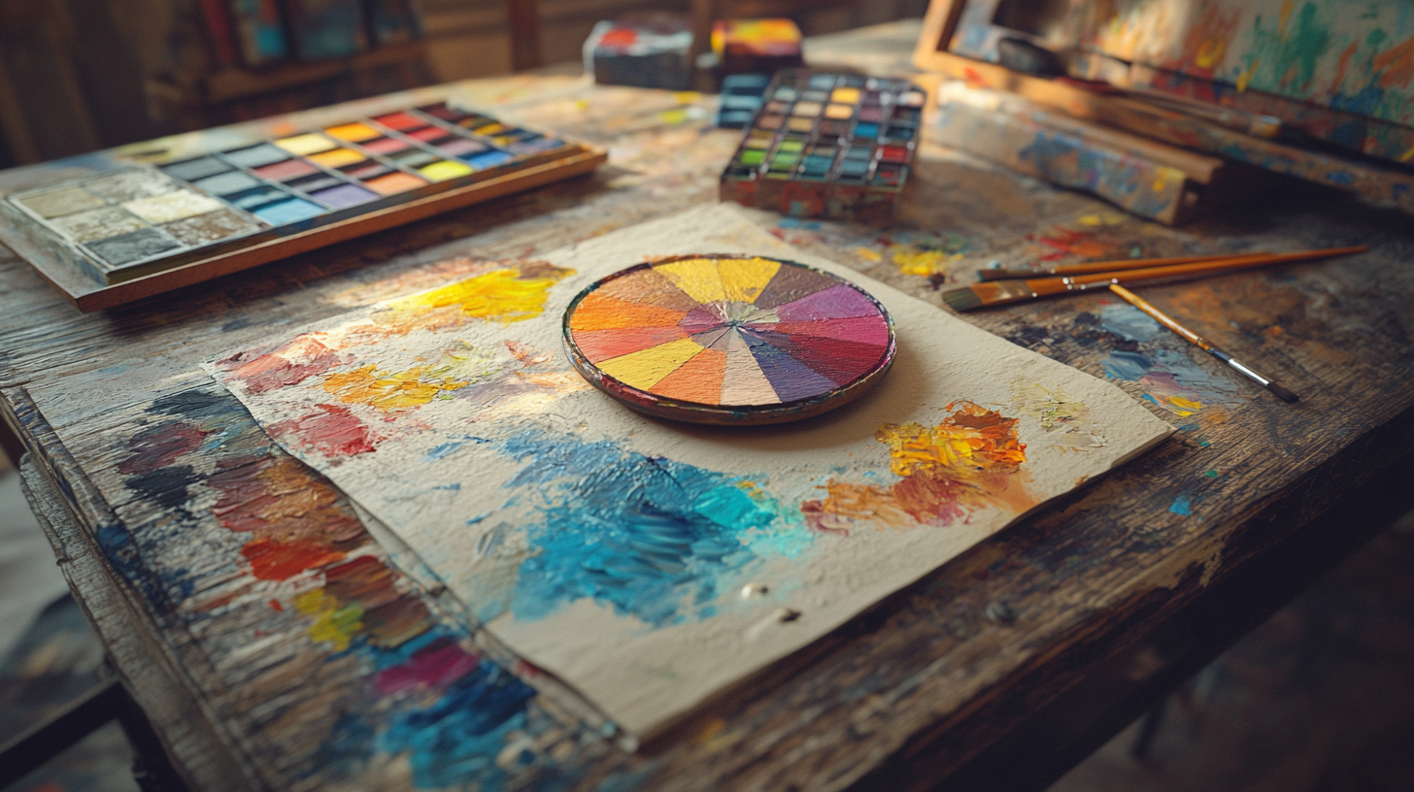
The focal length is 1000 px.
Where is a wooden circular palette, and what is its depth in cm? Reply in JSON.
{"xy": [728, 338], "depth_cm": 48.0}
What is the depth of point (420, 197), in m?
0.615
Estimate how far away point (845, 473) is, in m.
0.426
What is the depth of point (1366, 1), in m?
0.584
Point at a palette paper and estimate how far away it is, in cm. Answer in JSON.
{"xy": [667, 495], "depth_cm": 41.2}
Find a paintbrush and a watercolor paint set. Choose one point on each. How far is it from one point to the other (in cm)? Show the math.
Paintbrush: at (1104, 279), depth ~ 57.8 cm
Watercolor paint set: at (827, 146), depth ~ 68.1 cm
Gap in the image plane ~ 17.9 cm
Depth gap = 68.1 - 57.8 = 10.3 cm
Distance = sqrt(gap in the image plane**2 + depth gap**2) = sqrt(17.9**2 + 10.3**2) = 20.7 cm
